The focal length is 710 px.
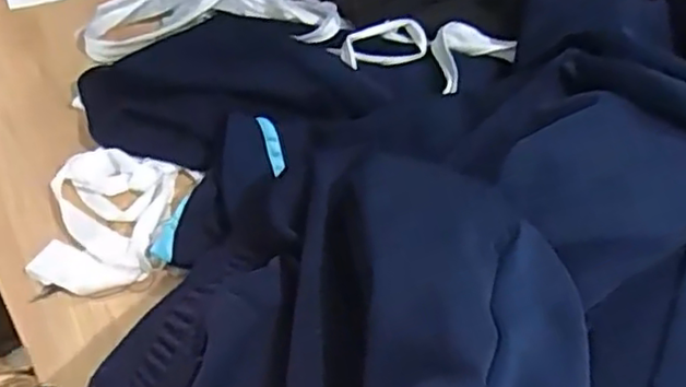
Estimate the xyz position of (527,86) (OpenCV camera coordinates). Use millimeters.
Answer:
(117, -68, 450)

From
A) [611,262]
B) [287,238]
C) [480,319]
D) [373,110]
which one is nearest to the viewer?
[480,319]

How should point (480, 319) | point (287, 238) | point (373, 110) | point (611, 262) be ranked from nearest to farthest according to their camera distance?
point (480, 319) < point (611, 262) < point (287, 238) < point (373, 110)

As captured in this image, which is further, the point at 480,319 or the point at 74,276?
the point at 74,276

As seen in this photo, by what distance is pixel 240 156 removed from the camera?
488 mm

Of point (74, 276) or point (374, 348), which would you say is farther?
point (74, 276)

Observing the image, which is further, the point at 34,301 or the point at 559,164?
the point at 34,301

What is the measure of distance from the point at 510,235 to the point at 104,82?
0.313 metres

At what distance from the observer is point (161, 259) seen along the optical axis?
1.512 feet

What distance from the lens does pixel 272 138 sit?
0.491 meters

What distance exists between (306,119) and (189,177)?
0.092 m

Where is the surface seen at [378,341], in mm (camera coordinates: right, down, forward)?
(17, 72, 343)

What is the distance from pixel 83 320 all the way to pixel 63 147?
0.144 meters

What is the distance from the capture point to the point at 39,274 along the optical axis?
17.69 inches

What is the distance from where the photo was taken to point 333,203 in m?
0.412

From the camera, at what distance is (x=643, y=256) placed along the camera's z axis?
0.363 m

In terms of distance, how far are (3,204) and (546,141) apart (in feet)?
1.178

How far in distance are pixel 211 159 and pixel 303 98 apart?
7.7cm

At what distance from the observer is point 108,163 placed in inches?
19.28

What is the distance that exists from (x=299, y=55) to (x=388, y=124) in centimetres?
9.0

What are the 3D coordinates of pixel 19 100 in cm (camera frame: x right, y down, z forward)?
(-24.5, -7.1, 53.4)

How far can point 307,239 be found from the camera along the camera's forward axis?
405mm

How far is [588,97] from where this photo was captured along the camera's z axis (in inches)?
16.40
